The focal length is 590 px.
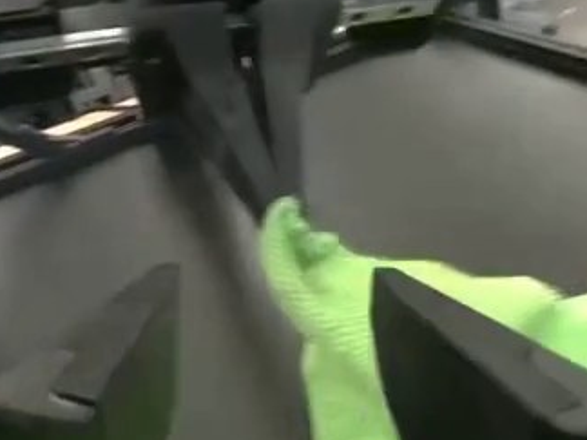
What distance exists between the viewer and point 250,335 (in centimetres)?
37.4

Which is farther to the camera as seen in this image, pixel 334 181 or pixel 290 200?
pixel 334 181

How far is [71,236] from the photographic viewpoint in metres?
0.543

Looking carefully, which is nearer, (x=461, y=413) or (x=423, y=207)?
(x=461, y=413)

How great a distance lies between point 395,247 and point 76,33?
0.275 meters

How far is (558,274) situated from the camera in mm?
361

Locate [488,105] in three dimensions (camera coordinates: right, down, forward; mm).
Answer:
(179, -107, 563)

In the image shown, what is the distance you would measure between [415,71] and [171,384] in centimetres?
63.6

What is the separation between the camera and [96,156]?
68.7cm

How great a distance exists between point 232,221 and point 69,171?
0.953 ft

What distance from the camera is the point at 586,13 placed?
3.326 meters

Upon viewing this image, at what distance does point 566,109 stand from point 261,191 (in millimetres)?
421

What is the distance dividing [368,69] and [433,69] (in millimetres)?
84

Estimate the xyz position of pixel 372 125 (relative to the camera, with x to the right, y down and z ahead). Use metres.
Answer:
(0.076, -0.093, 0.586)

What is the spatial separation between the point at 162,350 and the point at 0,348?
1.304 ft

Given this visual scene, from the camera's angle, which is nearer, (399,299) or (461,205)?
(399,299)

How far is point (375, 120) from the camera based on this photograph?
596mm

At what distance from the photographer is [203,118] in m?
0.199

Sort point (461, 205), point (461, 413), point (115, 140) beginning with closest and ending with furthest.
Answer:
1. point (461, 413)
2. point (461, 205)
3. point (115, 140)

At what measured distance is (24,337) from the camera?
0.425m

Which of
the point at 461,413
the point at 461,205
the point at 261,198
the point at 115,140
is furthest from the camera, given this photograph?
the point at 115,140

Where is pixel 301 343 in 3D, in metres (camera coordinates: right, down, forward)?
(0.004, 0.073, 0.359)

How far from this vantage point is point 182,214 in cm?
52.7
